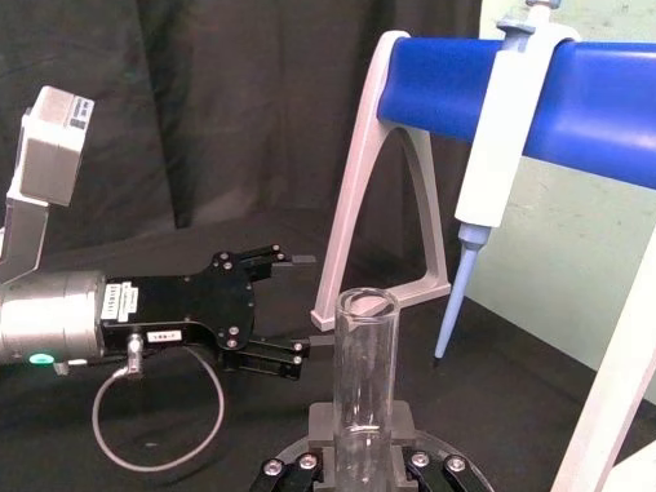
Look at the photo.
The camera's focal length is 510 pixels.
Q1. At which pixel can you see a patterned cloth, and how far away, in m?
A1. This photo doesn't show any patterned cloth.

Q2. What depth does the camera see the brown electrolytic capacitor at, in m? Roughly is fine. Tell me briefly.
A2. I can't see the brown electrolytic capacitor here.

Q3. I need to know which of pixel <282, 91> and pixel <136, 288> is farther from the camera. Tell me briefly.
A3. Given pixel <282, 91> and pixel <136, 288>, the farther one from the lens is pixel <282, 91>.

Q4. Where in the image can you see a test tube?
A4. <363, 389>

